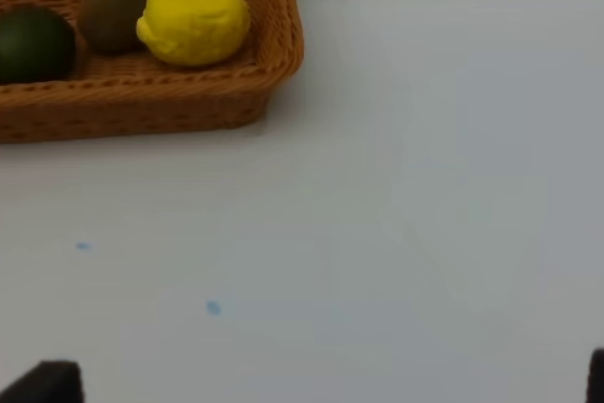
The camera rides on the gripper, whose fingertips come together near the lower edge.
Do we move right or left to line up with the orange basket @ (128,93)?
Left.

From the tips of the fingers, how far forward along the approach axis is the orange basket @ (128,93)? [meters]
0.372 meters.

